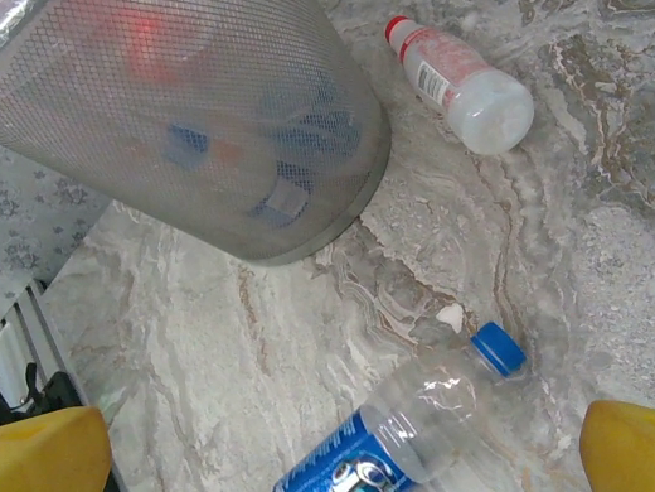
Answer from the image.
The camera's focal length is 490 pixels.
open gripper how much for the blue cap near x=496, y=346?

1.7 cm

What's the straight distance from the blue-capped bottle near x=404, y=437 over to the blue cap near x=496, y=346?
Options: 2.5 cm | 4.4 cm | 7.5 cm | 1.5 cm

7.5 cm

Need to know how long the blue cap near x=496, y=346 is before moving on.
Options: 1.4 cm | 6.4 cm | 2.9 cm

2.9 cm

